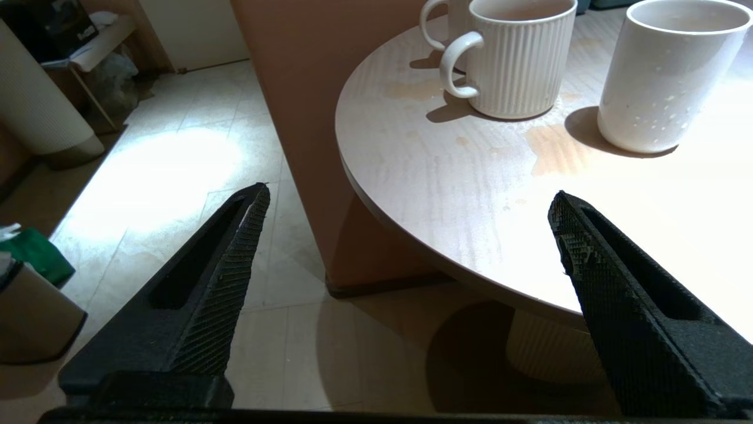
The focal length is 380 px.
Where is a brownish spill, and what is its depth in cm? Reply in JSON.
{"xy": [416, 92], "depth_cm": 45.2}
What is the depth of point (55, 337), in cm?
105.6
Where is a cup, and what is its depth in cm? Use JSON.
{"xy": [680, 34], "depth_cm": 25.9}
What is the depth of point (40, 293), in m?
1.029
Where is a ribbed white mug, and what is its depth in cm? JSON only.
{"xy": [519, 39], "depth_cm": 33.0}
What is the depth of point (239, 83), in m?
2.023
